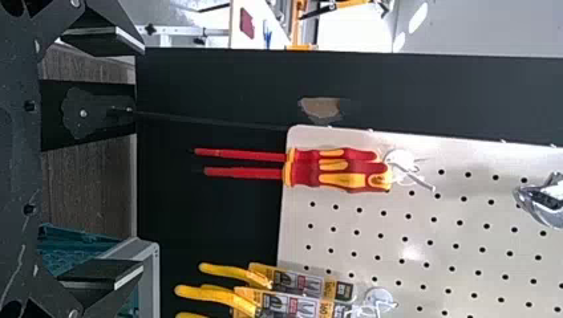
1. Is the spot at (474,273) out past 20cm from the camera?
yes
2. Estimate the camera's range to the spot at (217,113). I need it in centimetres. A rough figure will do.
Close to 43cm.
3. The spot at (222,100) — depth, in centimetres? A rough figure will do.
The camera is 42cm from the spot at (222,100).
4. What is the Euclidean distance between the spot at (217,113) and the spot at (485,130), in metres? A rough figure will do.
They're about 0.36m apart.
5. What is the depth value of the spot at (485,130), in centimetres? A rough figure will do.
36cm.
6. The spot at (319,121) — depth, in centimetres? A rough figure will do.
The depth is 40cm.
